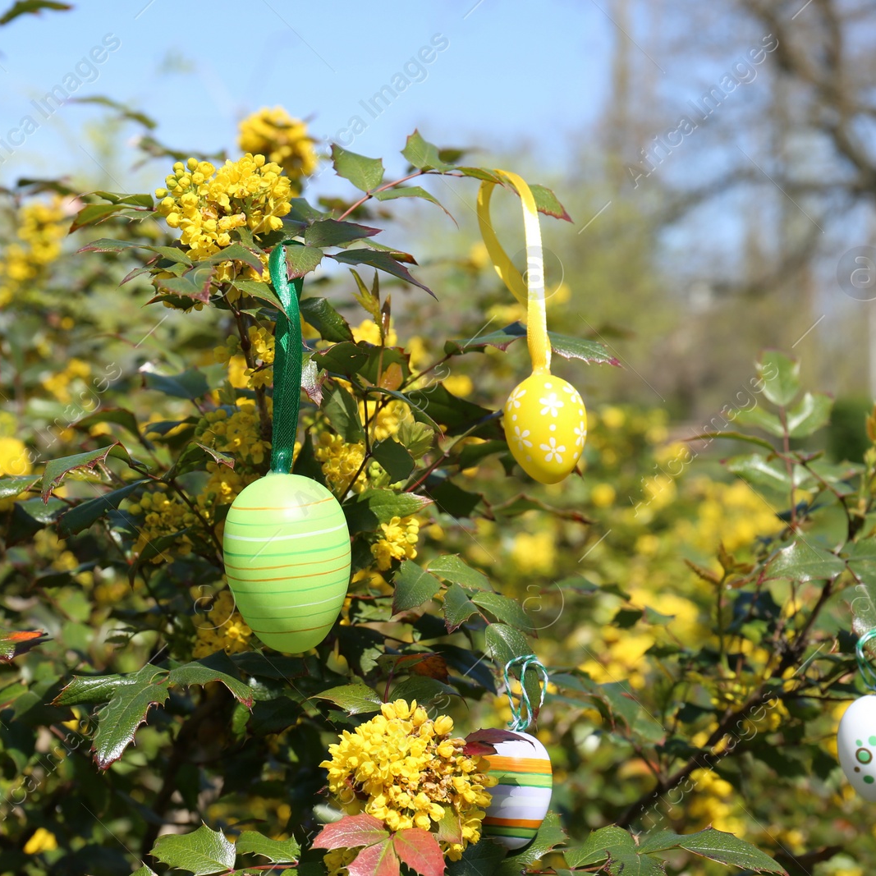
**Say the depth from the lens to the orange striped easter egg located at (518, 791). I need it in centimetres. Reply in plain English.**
Somewhere near 43.2 cm.

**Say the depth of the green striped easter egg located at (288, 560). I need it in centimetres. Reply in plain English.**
Somewhere near 41.0 cm.

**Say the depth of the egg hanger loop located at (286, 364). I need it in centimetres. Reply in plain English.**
Somewhere near 43.4 cm.

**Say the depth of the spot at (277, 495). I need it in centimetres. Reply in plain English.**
Somewhere near 41.8 cm.

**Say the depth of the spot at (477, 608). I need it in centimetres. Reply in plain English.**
Somewhere near 43.8 cm.

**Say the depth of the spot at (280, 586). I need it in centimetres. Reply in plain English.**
Somewhere near 41.2 cm.

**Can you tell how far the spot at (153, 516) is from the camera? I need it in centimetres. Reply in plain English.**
Depth: 48.9 cm.

